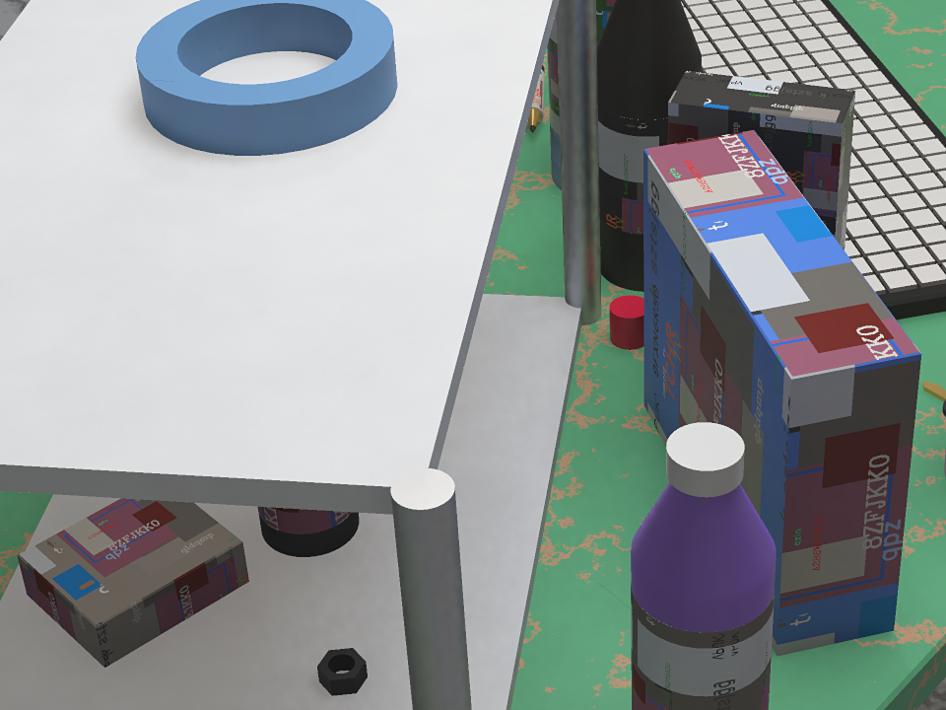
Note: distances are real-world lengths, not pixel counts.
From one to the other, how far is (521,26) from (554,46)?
0.297 meters

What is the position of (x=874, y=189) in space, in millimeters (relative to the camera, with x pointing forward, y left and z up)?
(1203, -245, 101)

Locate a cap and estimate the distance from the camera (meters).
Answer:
[627, 321], 1.099 meters

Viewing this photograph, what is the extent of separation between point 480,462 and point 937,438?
0.241m

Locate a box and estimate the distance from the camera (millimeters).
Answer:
[132,573], 922 millimeters

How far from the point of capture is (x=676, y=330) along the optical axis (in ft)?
3.200

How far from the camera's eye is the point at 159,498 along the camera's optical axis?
0.660 meters

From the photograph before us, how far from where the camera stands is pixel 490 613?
3.039ft

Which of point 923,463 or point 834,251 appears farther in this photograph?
point 923,463

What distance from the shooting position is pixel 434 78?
0.868m

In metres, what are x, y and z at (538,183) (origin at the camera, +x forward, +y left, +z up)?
(1.262, -0.042, 0.110)

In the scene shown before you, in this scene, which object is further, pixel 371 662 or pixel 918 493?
pixel 918 493

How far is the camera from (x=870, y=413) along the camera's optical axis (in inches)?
32.96

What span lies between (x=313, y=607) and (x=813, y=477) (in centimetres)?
24.8

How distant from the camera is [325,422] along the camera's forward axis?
2.202 feet

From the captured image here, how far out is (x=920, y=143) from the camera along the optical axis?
124.4 cm

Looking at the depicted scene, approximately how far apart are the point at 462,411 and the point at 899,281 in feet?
0.878

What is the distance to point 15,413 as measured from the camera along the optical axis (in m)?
0.685

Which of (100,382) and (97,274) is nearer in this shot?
(100,382)
